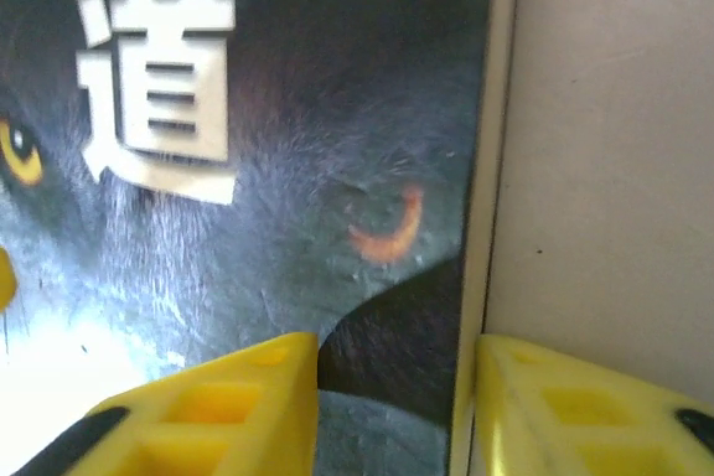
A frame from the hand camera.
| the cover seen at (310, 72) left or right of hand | Left |
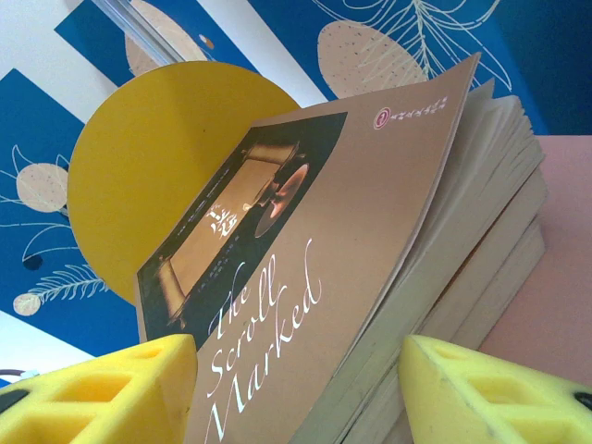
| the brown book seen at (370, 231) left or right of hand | Right |
